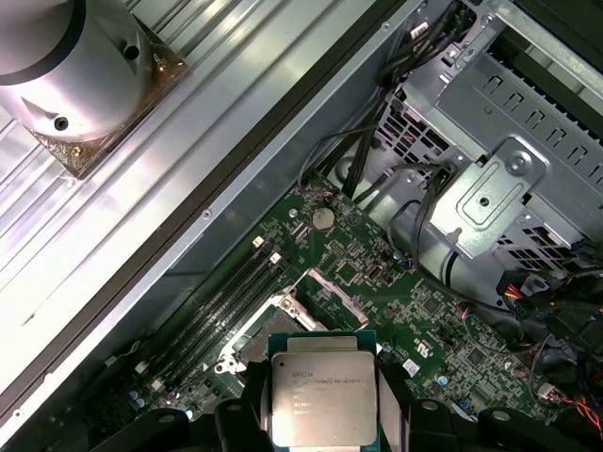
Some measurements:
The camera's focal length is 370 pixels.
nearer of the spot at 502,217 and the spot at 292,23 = The spot at 502,217
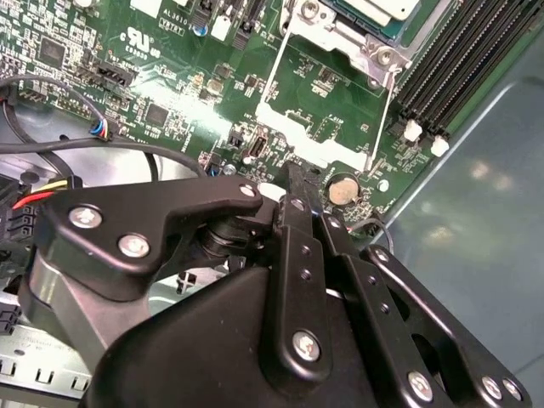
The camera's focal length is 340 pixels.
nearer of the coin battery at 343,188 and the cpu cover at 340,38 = The cpu cover
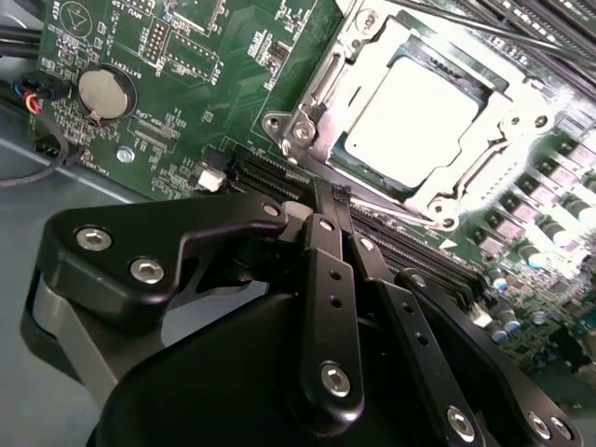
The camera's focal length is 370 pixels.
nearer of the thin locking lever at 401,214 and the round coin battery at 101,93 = The round coin battery
